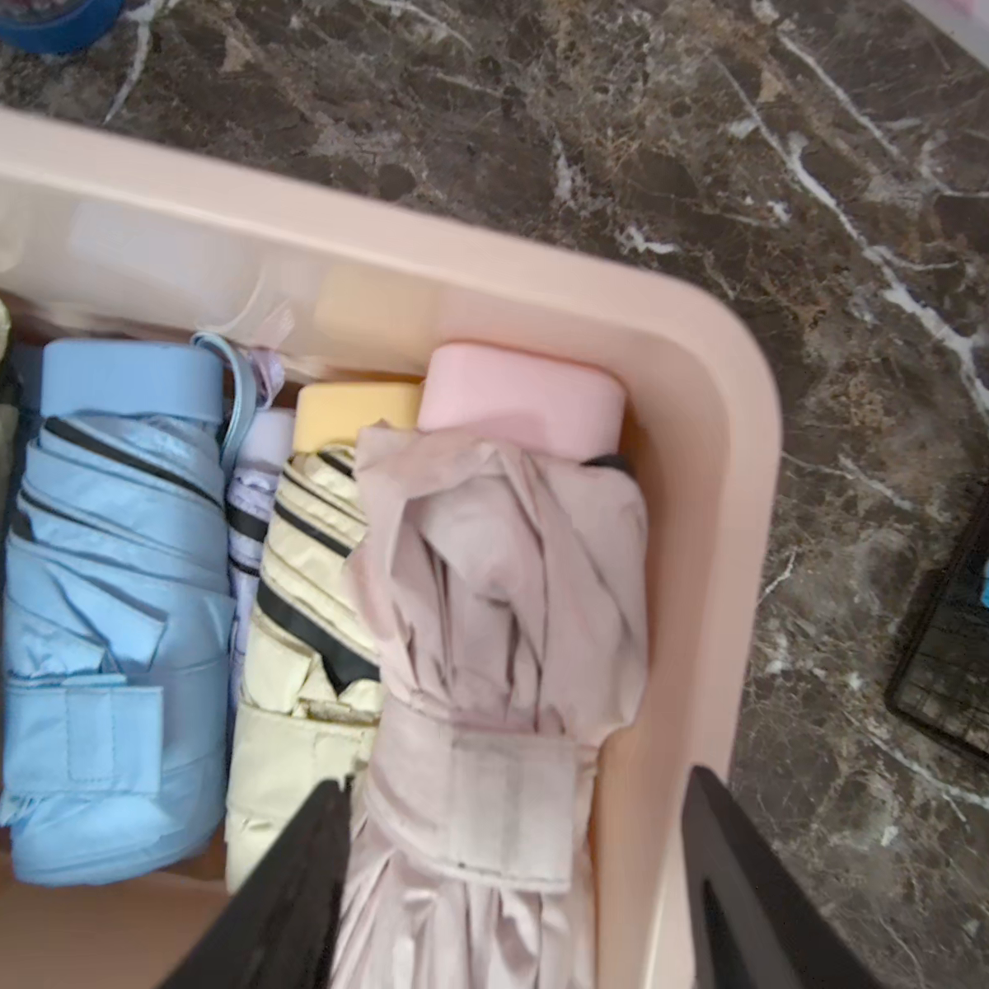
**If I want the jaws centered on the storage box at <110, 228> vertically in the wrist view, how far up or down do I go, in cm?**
up: 8.3

